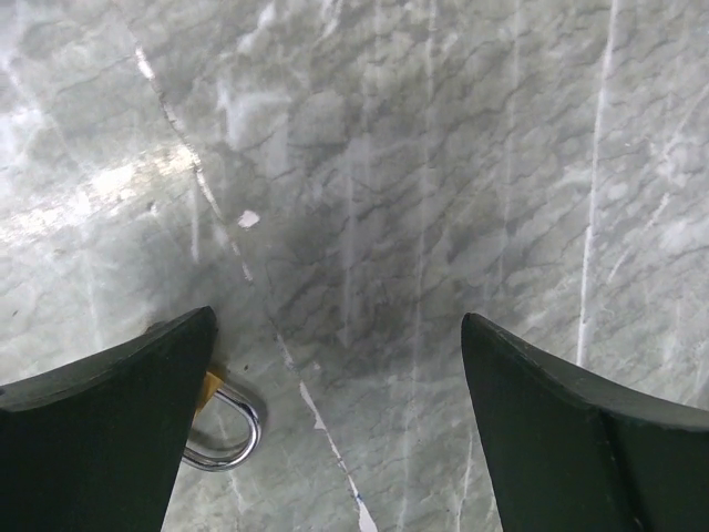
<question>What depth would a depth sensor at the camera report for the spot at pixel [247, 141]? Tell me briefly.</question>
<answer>The camera is 14.4 centimetres from the spot at pixel [247, 141].</answer>
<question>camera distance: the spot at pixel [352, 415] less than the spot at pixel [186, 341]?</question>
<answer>no</answer>
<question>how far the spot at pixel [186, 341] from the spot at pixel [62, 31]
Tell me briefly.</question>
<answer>Just about 9.9 centimetres.</answer>
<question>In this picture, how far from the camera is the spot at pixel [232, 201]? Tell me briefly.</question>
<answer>I'd say 14.7 centimetres.</answer>
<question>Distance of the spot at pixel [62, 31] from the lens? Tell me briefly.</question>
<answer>That's 12.7 centimetres.</answer>
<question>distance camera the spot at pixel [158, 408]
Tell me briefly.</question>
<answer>I'd say 11.0 centimetres.</answer>
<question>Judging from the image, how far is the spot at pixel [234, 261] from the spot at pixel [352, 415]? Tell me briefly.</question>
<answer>Estimated: 7.7 centimetres.</answer>
